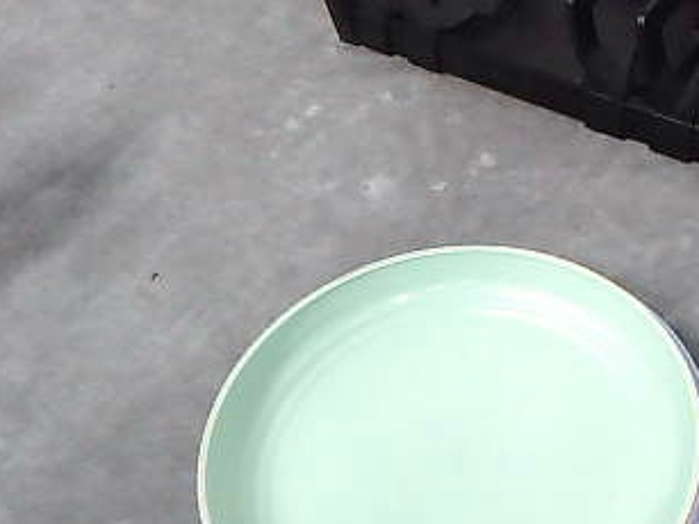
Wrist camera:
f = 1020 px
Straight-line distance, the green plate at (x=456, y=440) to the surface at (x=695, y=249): 15 centimetres.
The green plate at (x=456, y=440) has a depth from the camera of 44 centimetres.
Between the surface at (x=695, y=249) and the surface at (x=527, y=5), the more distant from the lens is the surface at (x=527, y=5).
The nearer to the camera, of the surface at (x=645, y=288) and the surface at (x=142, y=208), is the surface at (x=645, y=288).
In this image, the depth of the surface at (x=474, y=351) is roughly 46 centimetres.
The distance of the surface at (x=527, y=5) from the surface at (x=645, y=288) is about 22 centimetres.
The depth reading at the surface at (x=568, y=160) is 54 centimetres.
